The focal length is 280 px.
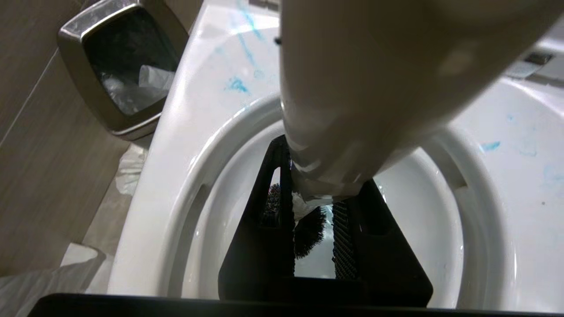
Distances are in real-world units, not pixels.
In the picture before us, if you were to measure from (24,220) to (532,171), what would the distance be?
74.8cm

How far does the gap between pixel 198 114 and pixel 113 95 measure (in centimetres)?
26.9

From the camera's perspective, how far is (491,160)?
0.245m

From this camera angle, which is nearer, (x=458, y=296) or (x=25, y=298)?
(x=458, y=296)

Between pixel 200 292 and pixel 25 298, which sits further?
pixel 25 298

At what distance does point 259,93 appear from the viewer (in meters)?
0.263

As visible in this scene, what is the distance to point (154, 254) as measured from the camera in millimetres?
237

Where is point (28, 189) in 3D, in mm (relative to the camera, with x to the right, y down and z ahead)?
(-451, 55, 503)

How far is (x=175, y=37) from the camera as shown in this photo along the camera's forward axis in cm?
42.9

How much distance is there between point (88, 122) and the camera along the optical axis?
0.576 meters

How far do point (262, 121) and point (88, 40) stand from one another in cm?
36.8

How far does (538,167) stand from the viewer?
0.240 metres

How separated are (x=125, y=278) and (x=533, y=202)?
1.130 feet

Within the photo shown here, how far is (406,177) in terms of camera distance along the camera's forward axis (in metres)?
0.339

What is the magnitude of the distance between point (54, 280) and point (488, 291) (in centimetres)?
67.6

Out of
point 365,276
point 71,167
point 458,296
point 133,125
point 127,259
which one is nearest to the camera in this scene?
point 365,276

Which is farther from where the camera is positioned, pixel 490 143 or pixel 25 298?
pixel 25 298

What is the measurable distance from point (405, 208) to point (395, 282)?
31.5cm

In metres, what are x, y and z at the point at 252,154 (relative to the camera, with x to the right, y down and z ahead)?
(-0.033, -0.005, 0.321)

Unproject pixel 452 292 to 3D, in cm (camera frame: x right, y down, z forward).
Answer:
(17.6, 13.8, 29.1)

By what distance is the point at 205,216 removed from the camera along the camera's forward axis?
30.2cm

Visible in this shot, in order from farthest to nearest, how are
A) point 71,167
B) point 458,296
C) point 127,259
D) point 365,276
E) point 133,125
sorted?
1. point 71,167
2. point 133,125
3. point 458,296
4. point 127,259
5. point 365,276

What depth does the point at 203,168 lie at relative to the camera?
0.851ft
